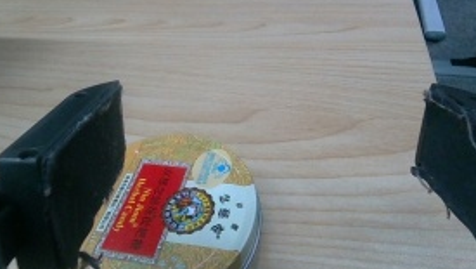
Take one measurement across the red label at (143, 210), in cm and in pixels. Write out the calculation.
Real size ≈ 3.6 cm
Endpoints: (126, 255), (162, 164)
Apparent size = √((162 - 126)² + (255 - 164)²) = 98 px
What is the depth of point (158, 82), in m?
0.233
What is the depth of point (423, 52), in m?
0.232
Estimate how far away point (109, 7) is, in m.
0.335
